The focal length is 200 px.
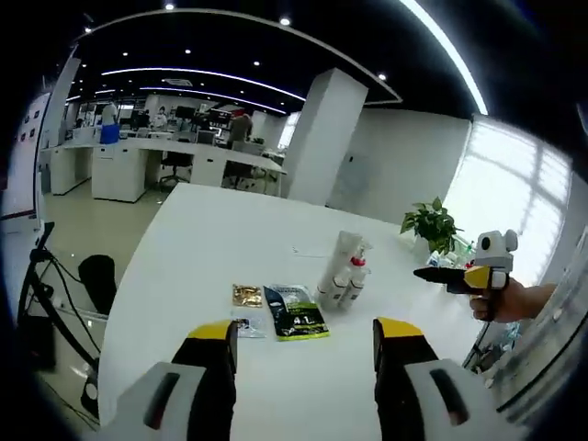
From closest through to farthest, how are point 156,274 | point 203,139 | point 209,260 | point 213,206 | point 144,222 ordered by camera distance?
point 156,274, point 209,260, point 213,206, point 144,222, point 203,139

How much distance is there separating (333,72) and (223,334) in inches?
120.97

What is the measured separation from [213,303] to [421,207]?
129.4cm

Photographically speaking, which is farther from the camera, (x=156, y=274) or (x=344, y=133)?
(x=344, y=133)

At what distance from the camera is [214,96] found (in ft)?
14.34

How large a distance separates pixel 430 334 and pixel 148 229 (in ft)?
2.91

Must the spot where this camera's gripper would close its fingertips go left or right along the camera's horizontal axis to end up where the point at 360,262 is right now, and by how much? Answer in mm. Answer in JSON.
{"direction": "right", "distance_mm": 133}

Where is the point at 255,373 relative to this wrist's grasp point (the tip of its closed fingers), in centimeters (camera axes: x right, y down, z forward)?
(-7.1, 16.9, 11.4)

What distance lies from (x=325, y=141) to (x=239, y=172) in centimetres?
141.7

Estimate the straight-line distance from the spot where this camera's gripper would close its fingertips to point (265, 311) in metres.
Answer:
0.28

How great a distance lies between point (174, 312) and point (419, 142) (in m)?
3.16

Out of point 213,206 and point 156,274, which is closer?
point 156,274

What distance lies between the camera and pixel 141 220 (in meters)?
1.53

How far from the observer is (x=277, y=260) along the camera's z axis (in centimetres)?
54.8

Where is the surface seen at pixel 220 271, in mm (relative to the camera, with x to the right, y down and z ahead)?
(-194, 92, 427)

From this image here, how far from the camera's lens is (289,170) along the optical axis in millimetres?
2821

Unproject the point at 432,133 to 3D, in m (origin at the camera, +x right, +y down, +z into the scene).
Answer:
(1.871, -1.429, 2.070)

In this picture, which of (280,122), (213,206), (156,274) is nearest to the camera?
(156,274)

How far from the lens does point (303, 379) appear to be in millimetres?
251

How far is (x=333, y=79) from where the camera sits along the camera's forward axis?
2.08 m

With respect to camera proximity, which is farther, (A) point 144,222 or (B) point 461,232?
(B) point 461,232

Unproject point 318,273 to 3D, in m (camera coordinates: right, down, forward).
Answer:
(0.045, 0.118, 0.556)

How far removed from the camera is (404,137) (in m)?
2.48

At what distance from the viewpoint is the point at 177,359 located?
0.197ft

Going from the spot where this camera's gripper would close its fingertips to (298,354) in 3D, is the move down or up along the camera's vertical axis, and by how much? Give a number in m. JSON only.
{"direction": "down", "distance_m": 0.166}

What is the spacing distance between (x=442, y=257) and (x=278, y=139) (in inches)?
201.68

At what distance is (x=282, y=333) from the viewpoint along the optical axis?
0.33 meters
